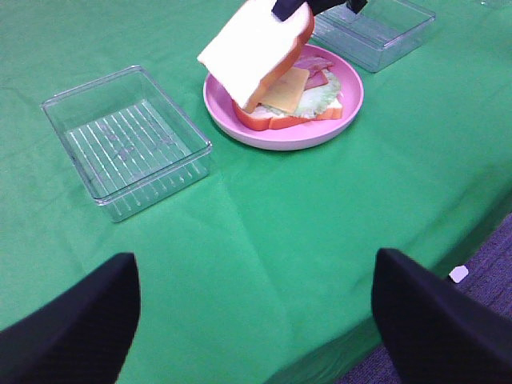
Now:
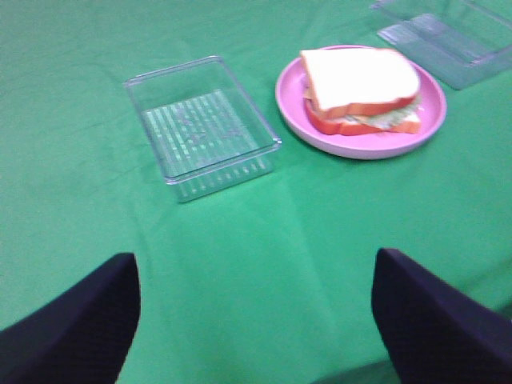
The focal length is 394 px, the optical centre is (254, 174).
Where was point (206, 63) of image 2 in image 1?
[126, 74]
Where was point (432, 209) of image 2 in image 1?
[363, 188]
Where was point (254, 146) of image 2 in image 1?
[186, 152]
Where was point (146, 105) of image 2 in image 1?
[68, 125]
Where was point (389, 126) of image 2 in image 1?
[314, 115]
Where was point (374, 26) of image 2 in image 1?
hidden
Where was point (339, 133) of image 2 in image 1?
[269, 128]
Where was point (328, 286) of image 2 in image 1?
[276, 279]
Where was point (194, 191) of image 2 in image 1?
[129, 208]
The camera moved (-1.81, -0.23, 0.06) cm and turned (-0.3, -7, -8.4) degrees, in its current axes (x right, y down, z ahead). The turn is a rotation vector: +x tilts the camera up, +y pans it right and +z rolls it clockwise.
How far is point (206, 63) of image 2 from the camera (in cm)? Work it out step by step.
In image 1: (126, 74)
Lens distortion: small
With the camera's turn undone = (126, 74) rotated by (0.3, 7, 8.4) degrees = (193, 61)
Parallax in x = 193 − 206 = -13 px
Pixels from centre = 193 − 254 = -61 px
Depth = (focal length × move right − pixels from centre × move ahead) / parallax = (394 × (-1.81) − (-61) × 0.06) / (-13) = (-713.14 − (-3.66)) / (-13) = -709.48 / (-13) = 54.6 cm
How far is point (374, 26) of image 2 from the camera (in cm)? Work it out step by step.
In image 1: hidden, so can't triangulate
Depth ≈ 67.2 cm
